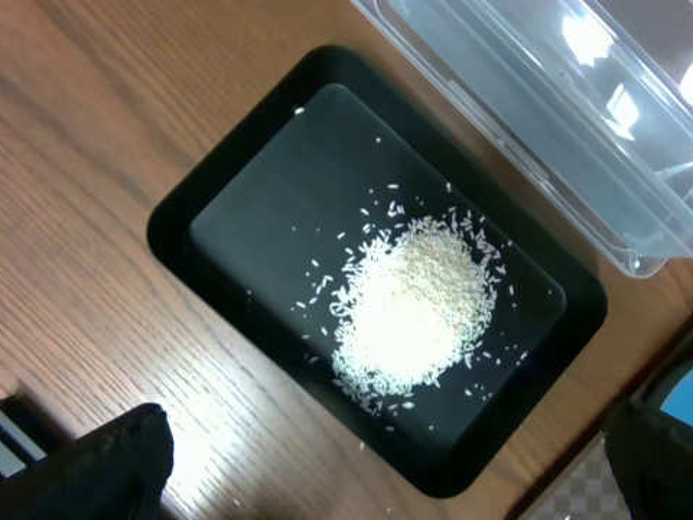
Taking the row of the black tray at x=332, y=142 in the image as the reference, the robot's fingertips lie below it.
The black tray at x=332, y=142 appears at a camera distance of 348mm.
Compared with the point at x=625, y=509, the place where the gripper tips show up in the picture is higher.
